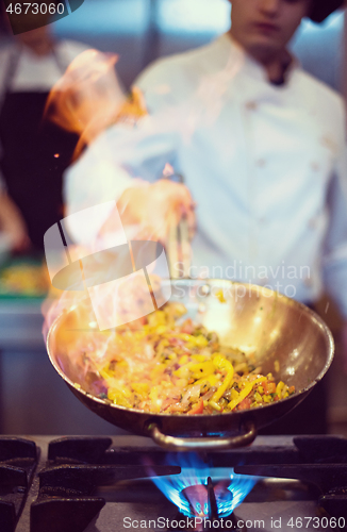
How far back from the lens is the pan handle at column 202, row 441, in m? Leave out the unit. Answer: 0.610
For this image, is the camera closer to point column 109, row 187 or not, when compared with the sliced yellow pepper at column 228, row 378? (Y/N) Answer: N.
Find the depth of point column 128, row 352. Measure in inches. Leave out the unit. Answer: 33.5
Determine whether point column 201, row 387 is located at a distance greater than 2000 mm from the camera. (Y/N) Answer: N.
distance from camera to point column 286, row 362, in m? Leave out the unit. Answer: 0.819
